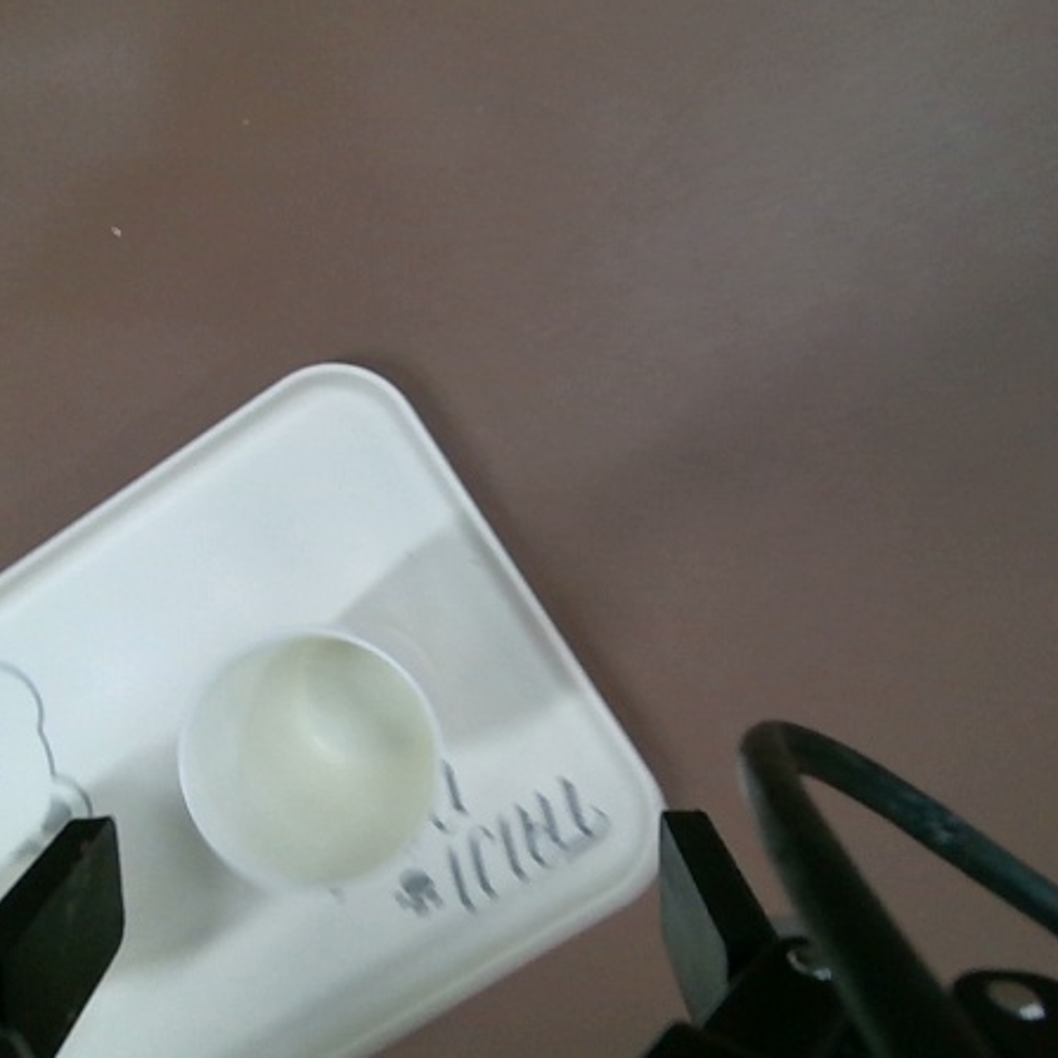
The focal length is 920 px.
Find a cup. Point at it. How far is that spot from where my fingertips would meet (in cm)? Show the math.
Where the fingertips would meet: at (388, 827), depth ≈ 16.4 cm
Cup: at (308, 737), depth ≈ 33.6 cm
Ahead = object depth - fingertip depth = 33.6 - 16.4 = 17.2 cm
Right of the fingertips ≈ -4.0 cm
Down from the fingertips ≈ 3.0 cm
Distance = √(ahead² + right² + down²) = √(17.2² + (-4.0)² + 3.0²) = 17.9 cm
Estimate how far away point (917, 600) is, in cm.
32.0
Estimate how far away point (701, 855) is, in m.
0.13
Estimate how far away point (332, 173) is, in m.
0.34
